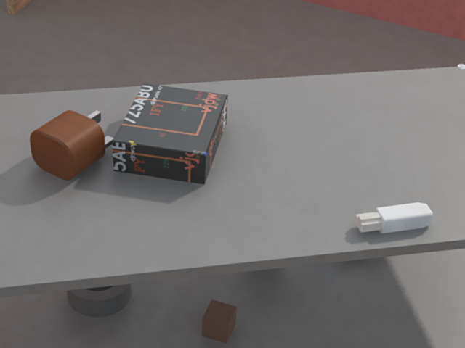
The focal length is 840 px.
Operator: Kindly provide the distance between the box @ (171, 133) and the plug @ (395, 218). A rough figure will do. Spell it out.
Robot: Seven inches
Operator: Is the plug @ (395, 218) at less than 9.7 inches from the camera? Yes or no?
Robot: No
Operator: I need to know if the charger @ (69, 143) is closer than 40 inches to the camera. Yes or no?
Robot: Yes
Operator: Find which of the spot at (203, 217) and the spot at (286, 113) lies farther from the camera.
Robot: The spot at (286, 113)
Operator: camera to the block @ (219, 321) distance pls
A rough figure will do. Spell it out.
Robot: Twenty-six inches
